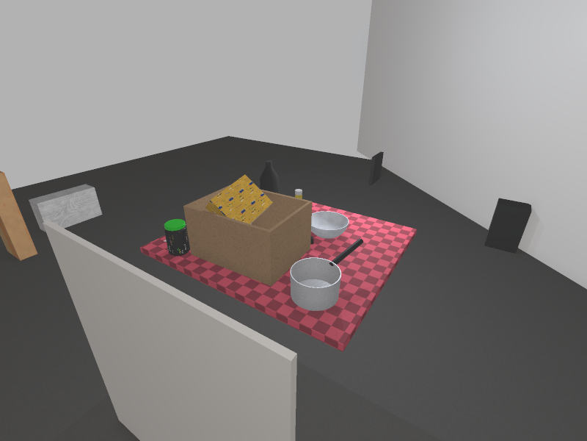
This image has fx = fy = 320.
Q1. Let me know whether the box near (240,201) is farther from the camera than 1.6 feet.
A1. yes

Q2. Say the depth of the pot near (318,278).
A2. 3.8 feet

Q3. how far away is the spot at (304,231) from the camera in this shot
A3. 4.2 feet

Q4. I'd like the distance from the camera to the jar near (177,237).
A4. 4.1 feet

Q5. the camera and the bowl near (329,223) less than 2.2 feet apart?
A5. no

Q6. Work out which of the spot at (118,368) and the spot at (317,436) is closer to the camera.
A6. the spot at (118,368)

